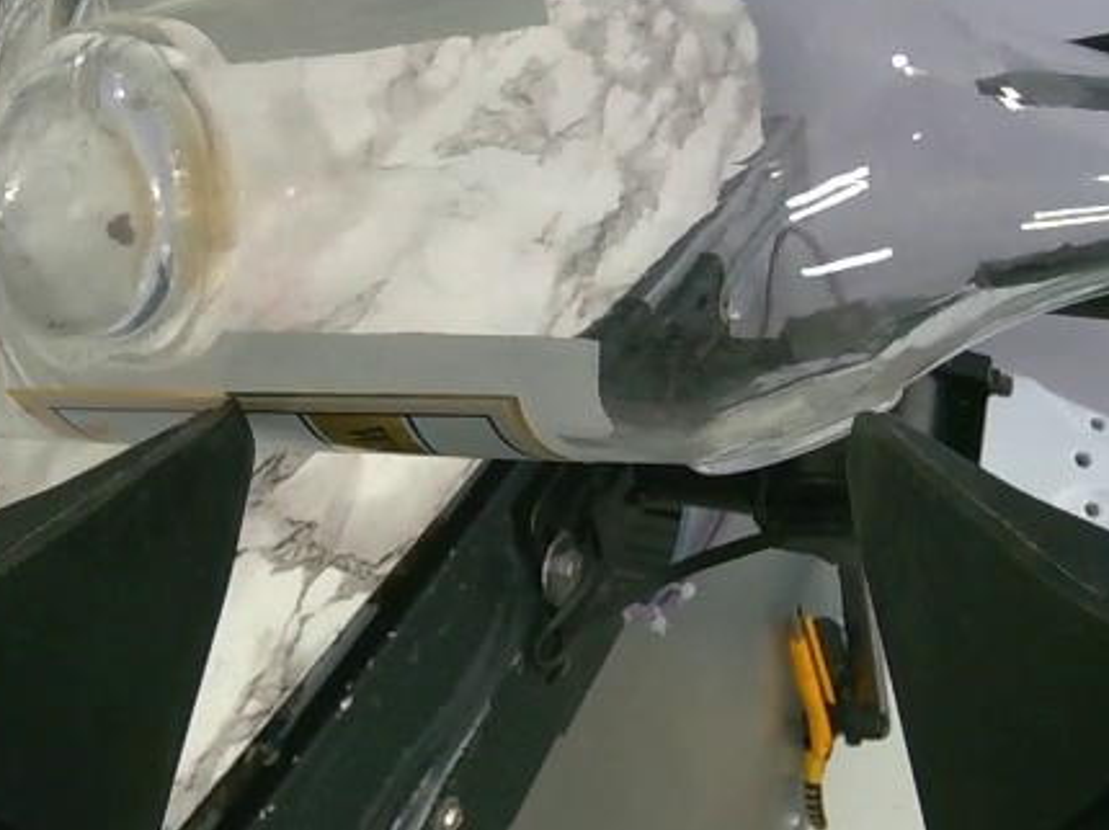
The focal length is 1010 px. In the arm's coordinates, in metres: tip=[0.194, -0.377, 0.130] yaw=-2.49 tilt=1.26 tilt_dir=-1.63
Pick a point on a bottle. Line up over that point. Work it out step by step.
Bottle: pixel (602, 179)
Going straight down, the gripper lands at: (30, 384)
Error right in the image: about -0.017 m (measured in the arm's xy plane; from this camera angle, the point appears right of the landing spot)
Error up in the image: about 0.036 m
Image right, in the arm's axes = (cos(yaw), sin(yaw)) = (cos(-2.49), sin(-2.49)) = (-0.795, -0.606)
Image up, in the arm's axes = (-sin(yaw), cos(yaw)) = (0.606, -0.795)
Move = error right * image right + error up * image up = -0.017 * (-0.795, -0.606) + 0.036 * (0.606, -0.795) = (0.035, -0.018) m
Goal = tip + move = (0.194, -0.377) + (0.035, -0.018) = (0.229, -0.395) m
Length of the move = sqrt(0.035^2 + (-0.018)^2) = 0.039 m
Lined up to begin with (within 0.02 m)? 0.039 >= 0.02, so no
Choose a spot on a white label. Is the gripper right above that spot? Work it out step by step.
White label: pixel (499, 398)
Going straight down, the gripper lands at: (30, 384)
Error right in the image: about -0.018 m (measured in the arm's xy plane; from this camera angle, the point appears right of the landing spot)
Error up in the image: about 0.008 m
Image right, in the arm's axes = (cos(yaw), sin(yaw)) = (cos(-2.49), sin(-2.49)) = (-0.795, -0.606)
Image up, in the arm's axes = (-sin(yaw), cos(yaw)) = (0.606, -0.795)
Move = error right * image right + error up * image up = -0.018 * (-0.795, -0.606) + 0.008 * (0.606, -0.795) = (0.019, 0.005) m
Goal = tip + move = (0.194, -0.377) + (0.019, 0.005) = (0.213, -0.372) m
Length of the move = sqrt(0.019^2 + 0.005^2) = 0.01965 m
Lined up (within 0.02 m)? 0.01965 < 0.02, so yes
